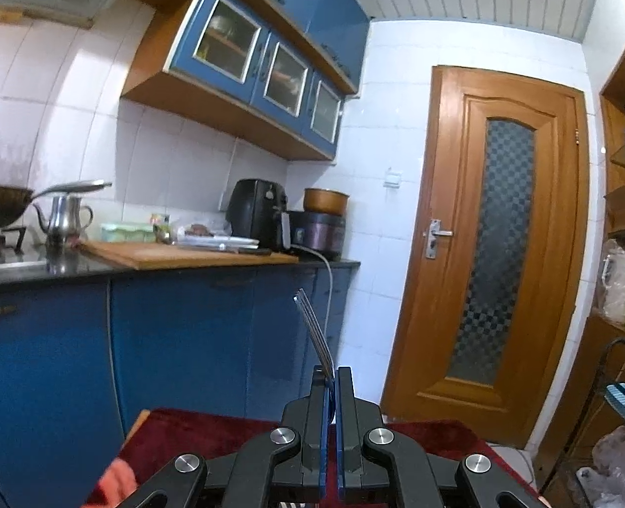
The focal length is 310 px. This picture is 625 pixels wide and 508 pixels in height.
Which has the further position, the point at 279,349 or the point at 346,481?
the point at 279,349

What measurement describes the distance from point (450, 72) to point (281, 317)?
1458 millimetres

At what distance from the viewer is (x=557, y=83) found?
3.433ft

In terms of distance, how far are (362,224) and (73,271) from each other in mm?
1352

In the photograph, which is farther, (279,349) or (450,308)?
(450,308)

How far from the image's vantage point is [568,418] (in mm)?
822

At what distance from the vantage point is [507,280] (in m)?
1.20

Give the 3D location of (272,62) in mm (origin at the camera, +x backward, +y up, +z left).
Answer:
(-1055, 770, 170)

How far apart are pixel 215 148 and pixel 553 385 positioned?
195.2 cm

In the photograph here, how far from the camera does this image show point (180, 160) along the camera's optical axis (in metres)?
1.15

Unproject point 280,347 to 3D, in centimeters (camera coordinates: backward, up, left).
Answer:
(-109.1, -33.8, 12.2)

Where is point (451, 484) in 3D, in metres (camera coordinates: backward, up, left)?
(-0.056, -0.057, -0.035)

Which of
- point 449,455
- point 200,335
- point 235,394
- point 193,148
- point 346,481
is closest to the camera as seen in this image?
point 346,481

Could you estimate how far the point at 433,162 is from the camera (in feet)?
4.35

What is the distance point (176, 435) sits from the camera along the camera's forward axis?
342 millimetres

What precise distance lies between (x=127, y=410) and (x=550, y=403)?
1.69 metres

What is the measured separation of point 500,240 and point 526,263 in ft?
0.55

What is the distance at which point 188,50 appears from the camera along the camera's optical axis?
73.2cm

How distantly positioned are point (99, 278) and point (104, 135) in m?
0.66

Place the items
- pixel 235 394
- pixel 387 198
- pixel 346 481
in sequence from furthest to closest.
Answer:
pixel 387 198
pixel 235 394
pixel 346 481

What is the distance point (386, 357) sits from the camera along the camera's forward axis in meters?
1.50

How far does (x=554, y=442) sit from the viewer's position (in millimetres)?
845

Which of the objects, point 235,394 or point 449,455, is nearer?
point 449,455
